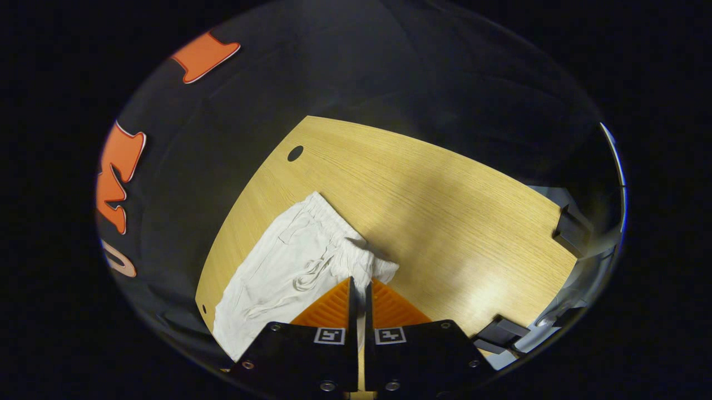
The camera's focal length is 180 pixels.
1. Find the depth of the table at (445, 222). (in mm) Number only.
207
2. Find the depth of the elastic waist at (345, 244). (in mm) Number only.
175
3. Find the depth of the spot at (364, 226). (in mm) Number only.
255
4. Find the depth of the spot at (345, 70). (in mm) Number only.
419
